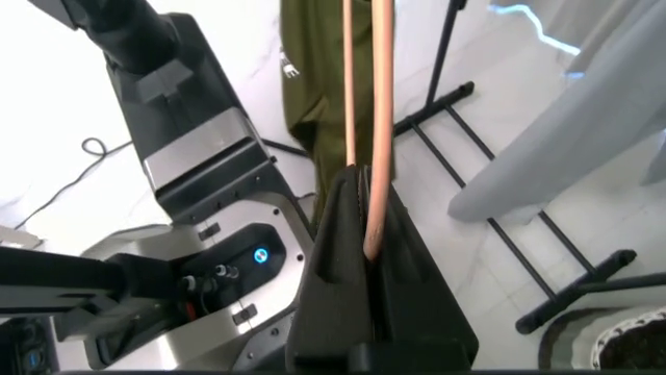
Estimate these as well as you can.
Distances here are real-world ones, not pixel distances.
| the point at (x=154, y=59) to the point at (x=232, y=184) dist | 20.9 cm |
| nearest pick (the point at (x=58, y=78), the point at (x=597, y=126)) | The point at (x=597, y=126) |
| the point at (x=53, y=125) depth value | 138.2 cm |
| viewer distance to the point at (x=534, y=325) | 92.0 cm |
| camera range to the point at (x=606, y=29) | 107.0 cm |
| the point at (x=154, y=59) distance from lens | 45.7 cm |
